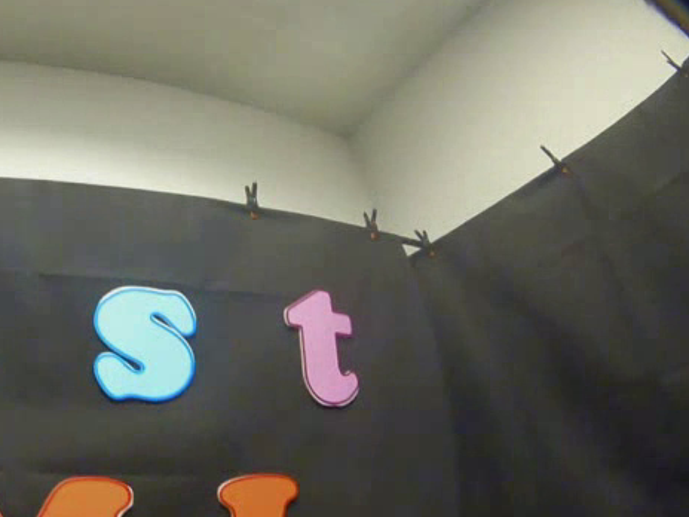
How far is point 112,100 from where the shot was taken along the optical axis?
188.9cm

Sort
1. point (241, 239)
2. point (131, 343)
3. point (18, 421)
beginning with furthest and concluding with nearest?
point (241, 239) → point (131, 343) → point (18, 421)

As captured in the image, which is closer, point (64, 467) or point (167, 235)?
point (64, 467)

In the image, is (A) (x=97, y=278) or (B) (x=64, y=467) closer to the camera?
(B) (x=64, y=467)

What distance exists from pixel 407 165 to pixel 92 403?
202.0cm

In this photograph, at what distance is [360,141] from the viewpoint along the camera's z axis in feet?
8.655

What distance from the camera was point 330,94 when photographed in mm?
2436

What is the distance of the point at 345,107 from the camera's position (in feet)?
8.308

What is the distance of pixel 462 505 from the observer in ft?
2.752

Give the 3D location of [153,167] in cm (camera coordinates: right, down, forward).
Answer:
(-73.6, -44.3, 178.9)

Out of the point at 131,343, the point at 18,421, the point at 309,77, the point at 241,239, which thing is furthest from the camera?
the point at 309,77

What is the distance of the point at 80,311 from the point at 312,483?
0.507 meters

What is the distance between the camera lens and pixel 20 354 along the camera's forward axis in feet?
1.778

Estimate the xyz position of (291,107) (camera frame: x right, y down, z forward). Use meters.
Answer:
(-0.204, -0.930, 2.495)

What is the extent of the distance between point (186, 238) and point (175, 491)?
1.819ft

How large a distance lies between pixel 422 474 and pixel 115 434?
587 millimetres

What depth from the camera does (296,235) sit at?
3.703ft

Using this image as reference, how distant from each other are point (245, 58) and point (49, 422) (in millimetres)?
2130

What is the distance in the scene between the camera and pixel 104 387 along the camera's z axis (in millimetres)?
594

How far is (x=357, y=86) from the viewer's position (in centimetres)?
239.9

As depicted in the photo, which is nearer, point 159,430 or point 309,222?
point 159,430

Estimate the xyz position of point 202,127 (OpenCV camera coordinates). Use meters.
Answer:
(-0.602, -0.719, 2.107)

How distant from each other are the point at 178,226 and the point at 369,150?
183.1 cm
